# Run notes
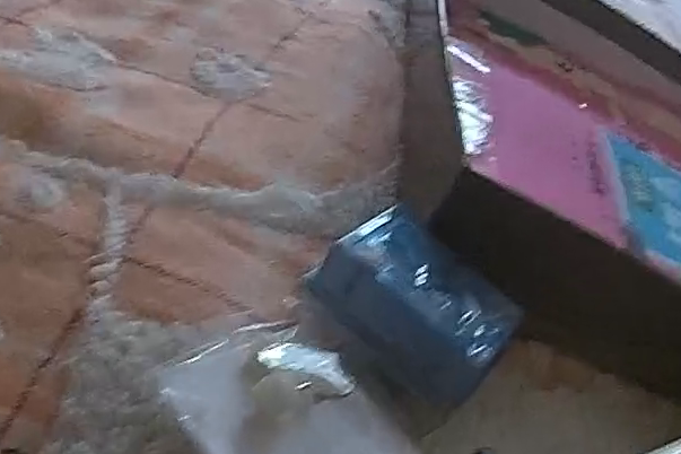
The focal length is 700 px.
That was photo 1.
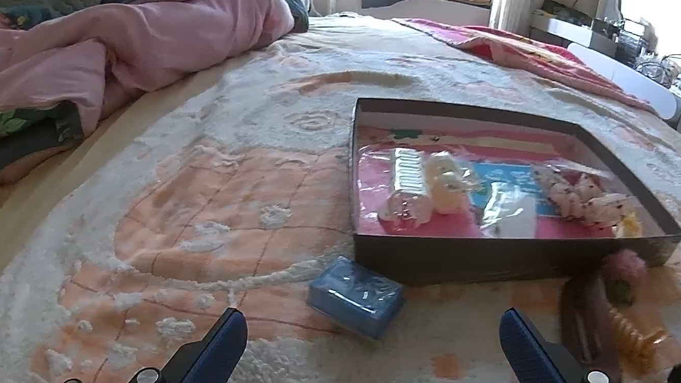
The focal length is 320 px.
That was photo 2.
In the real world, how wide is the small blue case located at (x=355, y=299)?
~43 millimeters
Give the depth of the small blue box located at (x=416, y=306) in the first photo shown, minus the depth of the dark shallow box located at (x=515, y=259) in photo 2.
-36 millimeters
